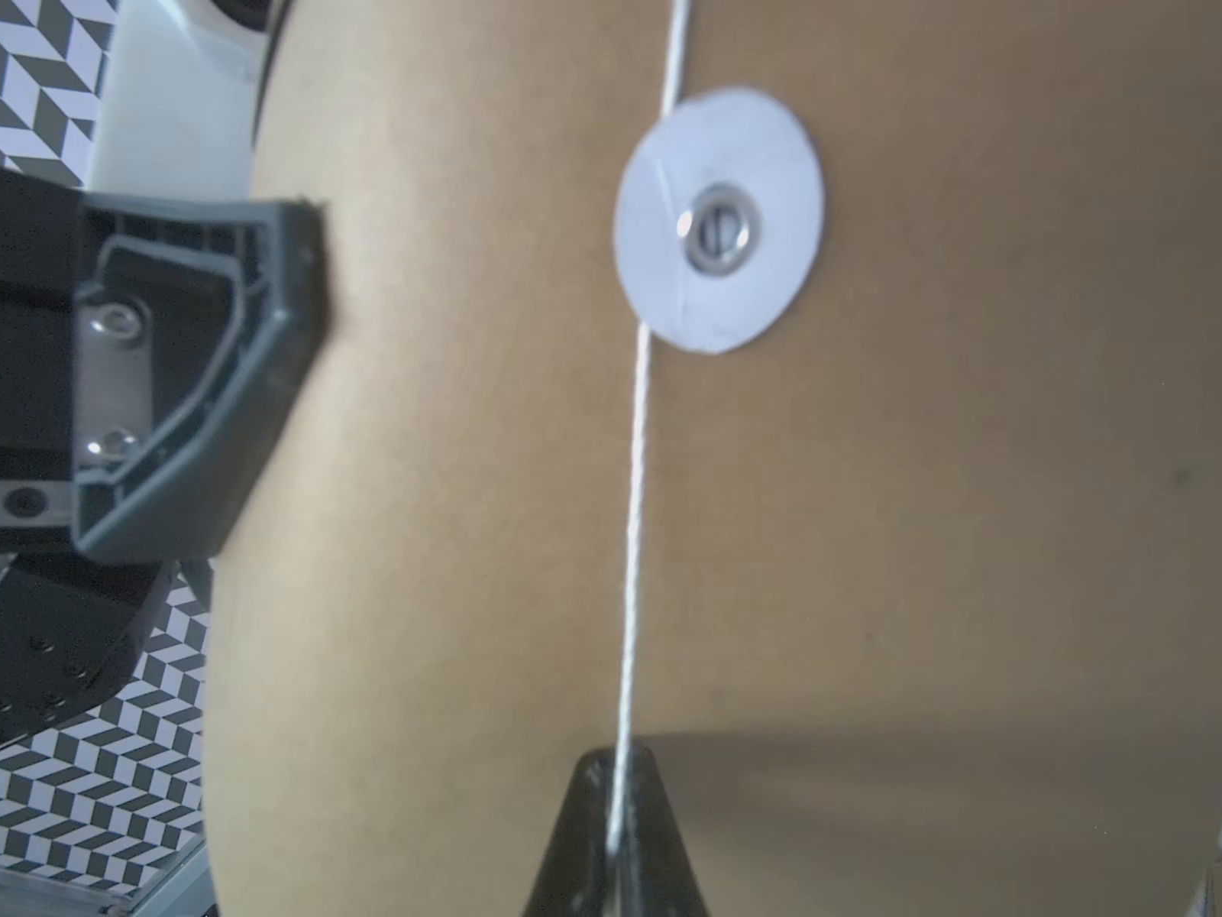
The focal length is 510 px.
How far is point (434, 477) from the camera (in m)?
0.077
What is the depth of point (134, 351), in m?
0.094
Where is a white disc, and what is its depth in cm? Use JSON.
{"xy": [728, 157], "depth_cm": 6.2}
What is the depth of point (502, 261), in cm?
6.9
